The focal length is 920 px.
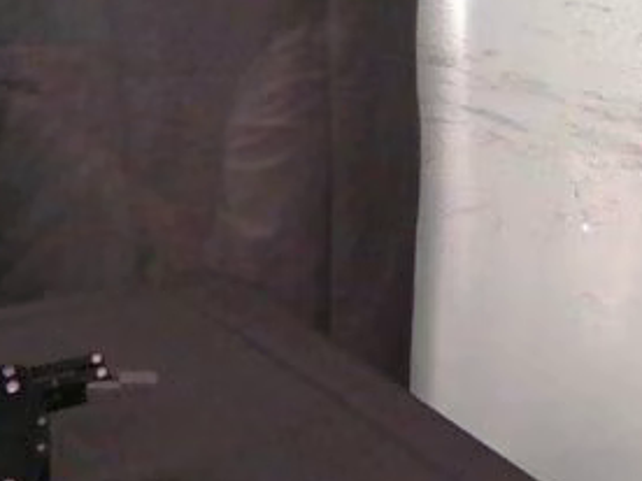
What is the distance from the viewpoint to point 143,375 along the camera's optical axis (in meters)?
0.476

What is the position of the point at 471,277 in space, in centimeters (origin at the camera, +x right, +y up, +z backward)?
(17.8, -4.4, -107.9)

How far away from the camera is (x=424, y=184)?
3.721 feet

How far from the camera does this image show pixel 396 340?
1.084 m

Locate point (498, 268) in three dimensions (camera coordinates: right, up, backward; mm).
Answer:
(201, -31, -1027)

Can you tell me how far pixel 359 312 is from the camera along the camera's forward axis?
1.035 m

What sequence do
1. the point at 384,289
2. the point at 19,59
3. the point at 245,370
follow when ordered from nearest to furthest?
the point at 245,370 → the point at 19,59 → the point at 384,289

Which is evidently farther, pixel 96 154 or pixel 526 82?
pixel 526 82

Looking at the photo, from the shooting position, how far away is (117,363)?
2.459 ft

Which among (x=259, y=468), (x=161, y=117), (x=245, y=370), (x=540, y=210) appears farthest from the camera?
(x=540, y=210)

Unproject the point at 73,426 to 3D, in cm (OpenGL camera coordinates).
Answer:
(-17.4, -13.2, -65.5)

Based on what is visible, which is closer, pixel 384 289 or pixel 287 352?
pixel 287 352

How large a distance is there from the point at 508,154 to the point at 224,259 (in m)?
0.321

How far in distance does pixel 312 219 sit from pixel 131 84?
0.734ft

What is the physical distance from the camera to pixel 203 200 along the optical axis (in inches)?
36.83

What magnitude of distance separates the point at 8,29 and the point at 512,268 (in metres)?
0.545

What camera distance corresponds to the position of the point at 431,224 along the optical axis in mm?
1111

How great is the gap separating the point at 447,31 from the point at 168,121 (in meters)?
0.342

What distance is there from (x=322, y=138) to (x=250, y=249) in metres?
0.136

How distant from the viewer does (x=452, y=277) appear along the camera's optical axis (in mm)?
1114

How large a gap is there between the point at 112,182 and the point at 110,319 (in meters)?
0.138

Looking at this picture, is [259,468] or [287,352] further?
[287,352]

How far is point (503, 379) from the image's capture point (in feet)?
3.440
